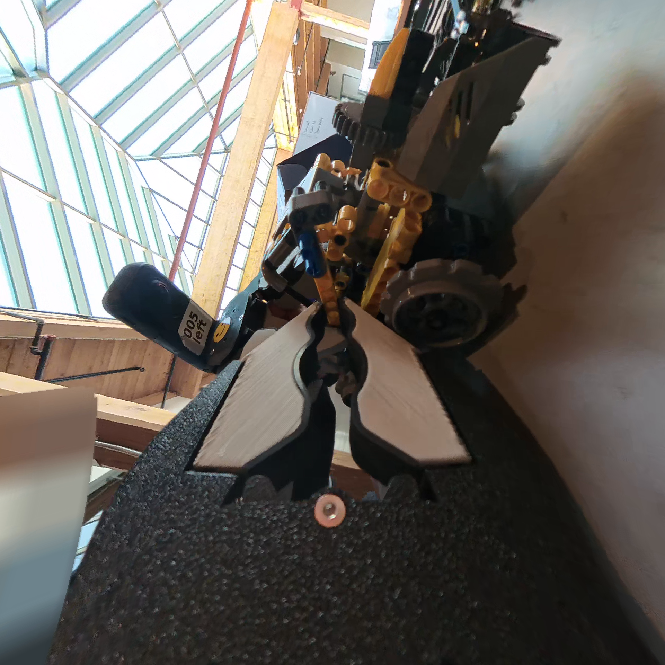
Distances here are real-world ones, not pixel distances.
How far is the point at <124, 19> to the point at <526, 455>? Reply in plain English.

7.60 m

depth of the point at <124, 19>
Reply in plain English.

Approximately 4.53 m.

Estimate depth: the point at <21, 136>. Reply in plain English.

3.99 m from the camera.

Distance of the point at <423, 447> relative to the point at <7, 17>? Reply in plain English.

Estimated: 6.73 m.

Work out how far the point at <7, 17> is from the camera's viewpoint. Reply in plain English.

3.53 m from the camera.

